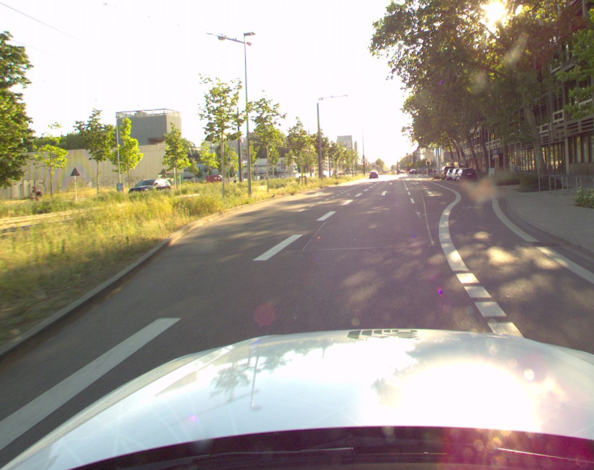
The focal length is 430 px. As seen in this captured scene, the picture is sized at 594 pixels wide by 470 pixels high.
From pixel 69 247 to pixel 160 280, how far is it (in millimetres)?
3589

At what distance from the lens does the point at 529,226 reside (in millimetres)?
10323

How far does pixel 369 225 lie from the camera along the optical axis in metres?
12.2

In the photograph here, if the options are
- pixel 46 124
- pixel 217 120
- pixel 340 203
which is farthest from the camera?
pixel 46 124

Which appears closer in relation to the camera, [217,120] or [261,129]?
[217,120]

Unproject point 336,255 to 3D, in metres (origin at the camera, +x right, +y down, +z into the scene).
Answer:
(0.81, 0.36, 8.17)

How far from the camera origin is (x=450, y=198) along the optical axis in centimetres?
2111

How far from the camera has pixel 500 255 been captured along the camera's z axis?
23.6 ft

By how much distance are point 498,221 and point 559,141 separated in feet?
102

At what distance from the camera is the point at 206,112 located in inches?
745

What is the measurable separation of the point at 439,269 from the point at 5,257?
306 inches

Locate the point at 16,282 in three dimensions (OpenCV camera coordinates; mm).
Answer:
(-3557, 537, 6557)

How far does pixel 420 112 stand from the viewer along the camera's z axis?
179 feet

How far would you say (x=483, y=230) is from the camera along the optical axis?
10.1 metres

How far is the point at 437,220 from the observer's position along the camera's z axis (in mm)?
12387

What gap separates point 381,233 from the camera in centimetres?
1061

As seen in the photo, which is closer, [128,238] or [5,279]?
[5,279]

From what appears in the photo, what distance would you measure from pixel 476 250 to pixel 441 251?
699 millimetres

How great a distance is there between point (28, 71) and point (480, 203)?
4331 centimetres

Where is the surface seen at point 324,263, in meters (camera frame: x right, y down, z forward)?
(0.53, 0.47, 7.43)

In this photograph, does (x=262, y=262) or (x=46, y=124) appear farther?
(x=46, y=124)

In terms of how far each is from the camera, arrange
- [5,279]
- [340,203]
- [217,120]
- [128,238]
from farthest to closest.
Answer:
[340,203] > [217,120] > [128,238] > [5,279]

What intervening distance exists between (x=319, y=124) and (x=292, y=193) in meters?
16.7
